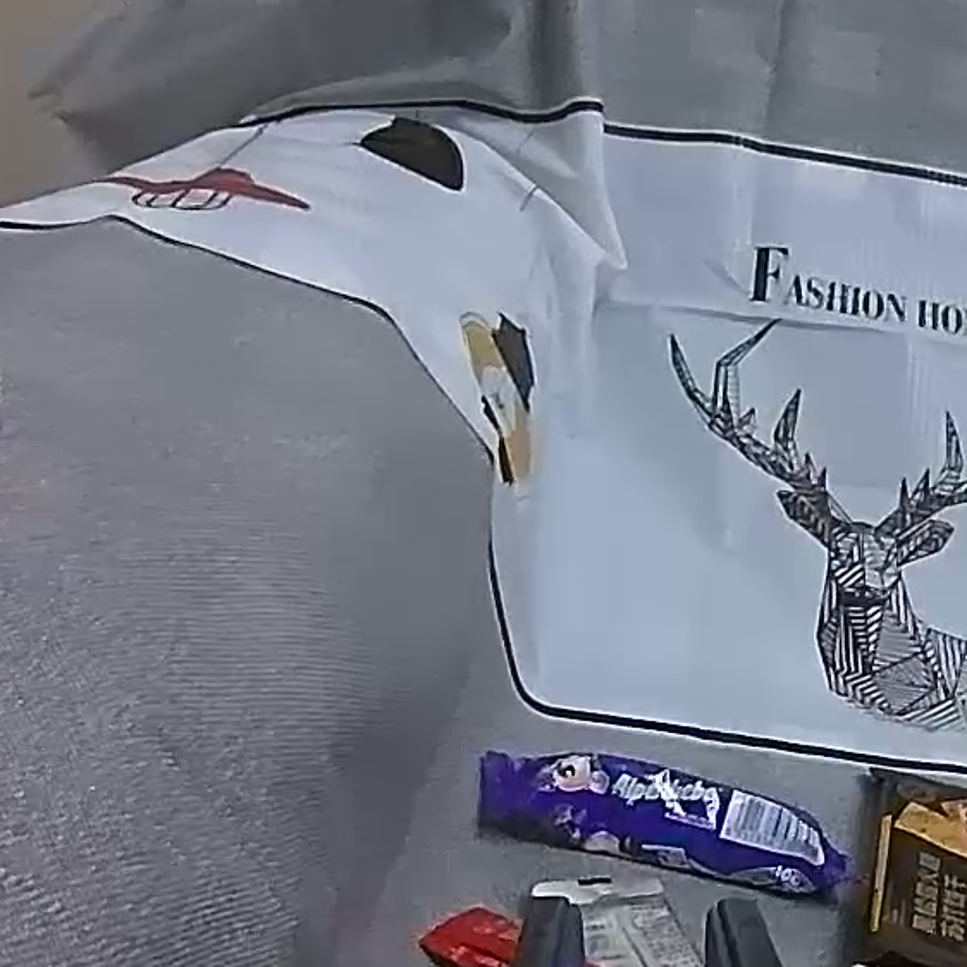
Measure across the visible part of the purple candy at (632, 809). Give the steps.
Physical span ≈ 11.6 cm
Edges: (480, 777), (843, 854)
Apparent span = √((843 - 480)² + (854 - 777)²) = 371 px
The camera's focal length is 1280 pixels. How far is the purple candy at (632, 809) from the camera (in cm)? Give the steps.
Distance from the camera = focal length × physical span / apparent span = 1280 × 11.6 / 371 = 40.0 cm
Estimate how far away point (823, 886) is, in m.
0.38
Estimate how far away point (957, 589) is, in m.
0.55
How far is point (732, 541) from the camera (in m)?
0.55
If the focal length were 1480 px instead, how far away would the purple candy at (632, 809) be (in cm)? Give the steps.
Distance from the camera = focal length × physical span / apparent span = 1480 × 11.6 / 371 = 46.3 cm
